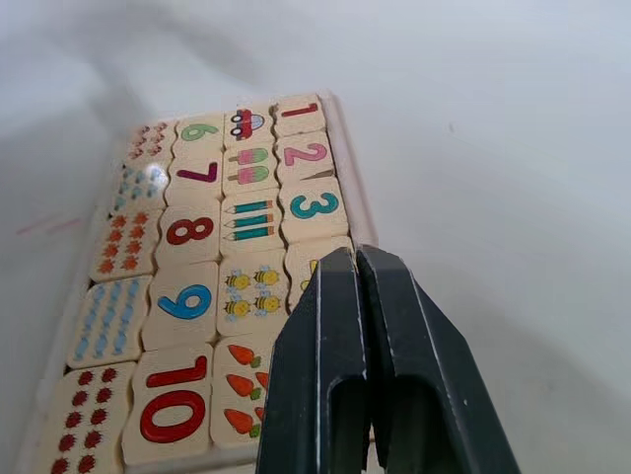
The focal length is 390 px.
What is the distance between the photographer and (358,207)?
0.565 ft

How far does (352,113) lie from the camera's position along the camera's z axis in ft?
0.732

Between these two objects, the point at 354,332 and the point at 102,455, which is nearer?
the point at 354,332

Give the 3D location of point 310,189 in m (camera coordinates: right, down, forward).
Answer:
(-0.002, -0.021, 0.180)

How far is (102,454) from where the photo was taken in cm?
12.0

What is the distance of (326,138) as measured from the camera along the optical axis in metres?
0.202

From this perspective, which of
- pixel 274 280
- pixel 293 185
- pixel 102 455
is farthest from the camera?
pixel 293 185

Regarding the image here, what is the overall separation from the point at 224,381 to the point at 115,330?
0.051 m

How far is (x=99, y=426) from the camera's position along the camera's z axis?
12.5 cm

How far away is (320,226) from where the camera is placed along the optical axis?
0.166m

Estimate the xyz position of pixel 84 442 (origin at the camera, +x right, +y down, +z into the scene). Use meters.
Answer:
(-0.074, 0.067, 0.123)

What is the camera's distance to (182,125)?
0.745 feet

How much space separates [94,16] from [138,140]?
238 mm

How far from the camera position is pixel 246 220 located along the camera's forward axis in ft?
0.569

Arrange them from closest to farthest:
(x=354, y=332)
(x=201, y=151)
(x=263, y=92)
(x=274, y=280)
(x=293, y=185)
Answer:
(x=354, y=332) → (x=274, y=280) → (x=293, y=185) → (x=201, y=151) → (x=263, y=92)

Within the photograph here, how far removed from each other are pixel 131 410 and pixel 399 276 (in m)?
0.106

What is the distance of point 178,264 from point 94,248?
47 millimetres

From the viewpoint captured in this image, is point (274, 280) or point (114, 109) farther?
point (114, 109)

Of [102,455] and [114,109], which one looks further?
[114,109]

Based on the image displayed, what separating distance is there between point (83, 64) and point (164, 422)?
0.983 ft

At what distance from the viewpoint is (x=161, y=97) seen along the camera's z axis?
25.9 centimetres

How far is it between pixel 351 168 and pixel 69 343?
14.1 cm

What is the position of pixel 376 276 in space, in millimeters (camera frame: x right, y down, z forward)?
(12, 8, 76)
